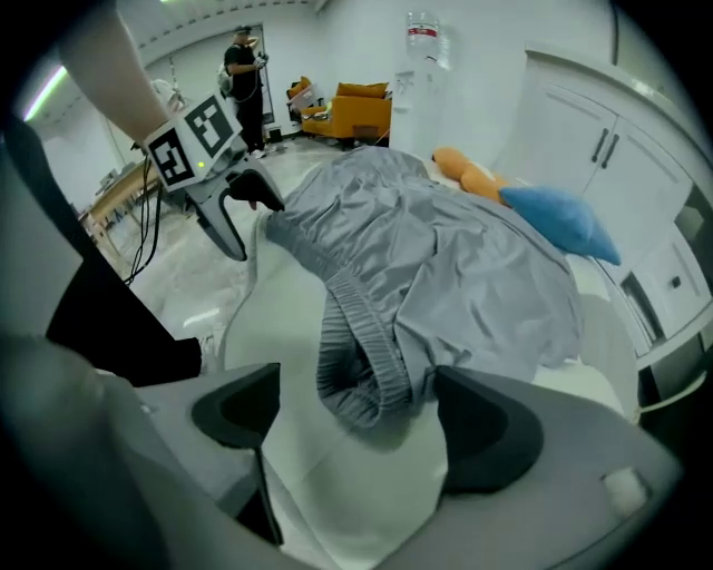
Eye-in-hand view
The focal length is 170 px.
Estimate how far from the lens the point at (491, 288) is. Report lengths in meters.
roughly 0.140 meters

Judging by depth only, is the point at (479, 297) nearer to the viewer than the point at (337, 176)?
yes

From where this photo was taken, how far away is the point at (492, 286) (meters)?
roughly 0.141 meters

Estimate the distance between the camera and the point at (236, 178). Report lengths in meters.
roughly 0.175 meters

